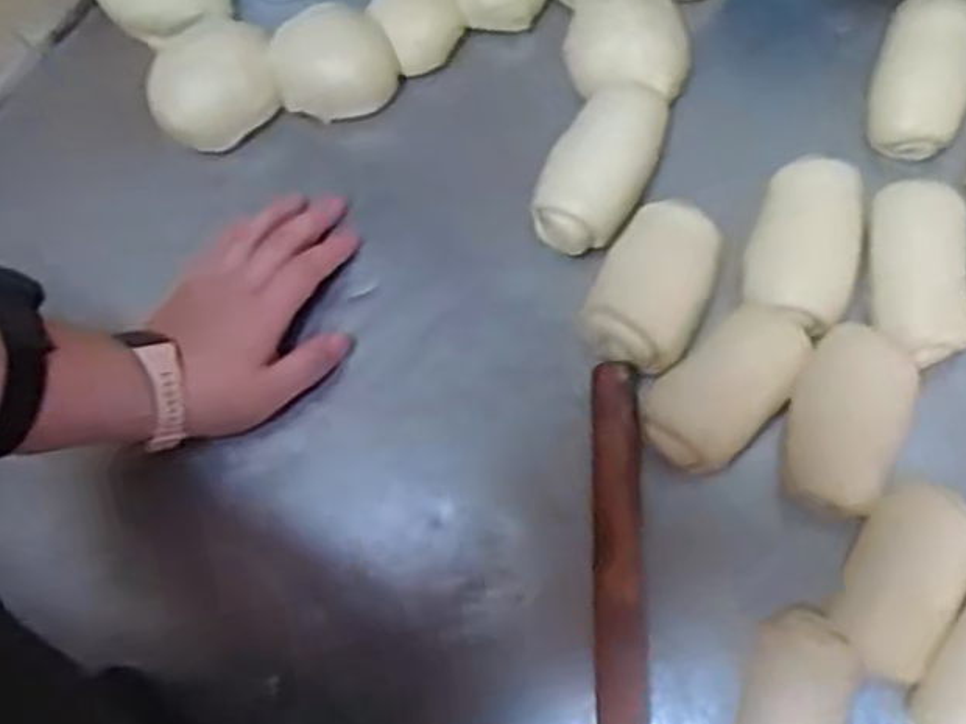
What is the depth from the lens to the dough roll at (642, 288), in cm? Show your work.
Edges: (685, 203), (621, 363)
True span parallel to the image plane ≈ 9.5 cm
Apparent span = √((685 − 621)² + (363 − 203)²) = 172 px
Focal length ≈ 1000 px
Depth = focal length × true span ÷ apparent span = 1000 × 9.5 ÷ 172 = 55.2 cm
